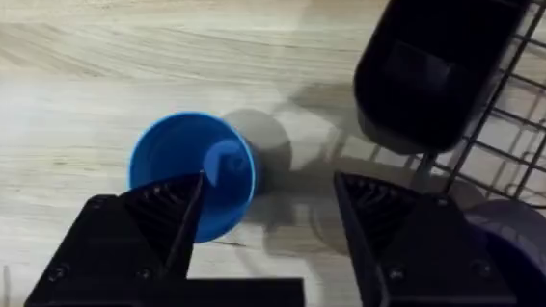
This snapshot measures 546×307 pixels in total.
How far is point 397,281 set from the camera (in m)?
0.12

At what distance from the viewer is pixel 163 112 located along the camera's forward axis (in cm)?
31.2

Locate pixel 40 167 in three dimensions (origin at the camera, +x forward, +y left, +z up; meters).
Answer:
(0.327, 0.219, -0.014)

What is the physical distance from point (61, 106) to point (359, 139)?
0.27 metres

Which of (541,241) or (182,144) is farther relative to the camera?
(182,144)

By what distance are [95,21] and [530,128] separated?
379mm

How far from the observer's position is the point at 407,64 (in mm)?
240

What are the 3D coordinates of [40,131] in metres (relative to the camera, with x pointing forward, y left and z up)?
(0.327, 0.219, 0.021)

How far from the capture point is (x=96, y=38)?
12.58 inches

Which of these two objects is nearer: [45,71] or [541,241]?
[541,241]

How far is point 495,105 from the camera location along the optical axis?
0.28m

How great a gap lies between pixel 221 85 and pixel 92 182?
0.490 ft

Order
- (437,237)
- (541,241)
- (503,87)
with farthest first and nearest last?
(503,87) → (541,241) → (437,237)

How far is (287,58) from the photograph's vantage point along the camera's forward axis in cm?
29.9

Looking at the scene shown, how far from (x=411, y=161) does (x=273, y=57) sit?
14.3 centimetres

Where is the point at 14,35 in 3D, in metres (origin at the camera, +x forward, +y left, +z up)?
(0.330, 0.247, 0.114)

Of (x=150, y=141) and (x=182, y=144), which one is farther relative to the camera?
(x=182, y=144)

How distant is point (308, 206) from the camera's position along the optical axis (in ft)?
0.97

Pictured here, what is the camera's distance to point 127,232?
0.13m

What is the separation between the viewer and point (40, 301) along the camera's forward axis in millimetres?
107

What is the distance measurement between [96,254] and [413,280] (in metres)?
0.11

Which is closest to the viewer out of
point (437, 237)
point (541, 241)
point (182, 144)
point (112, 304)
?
point (112, 304)

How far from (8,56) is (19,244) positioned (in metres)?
0.18
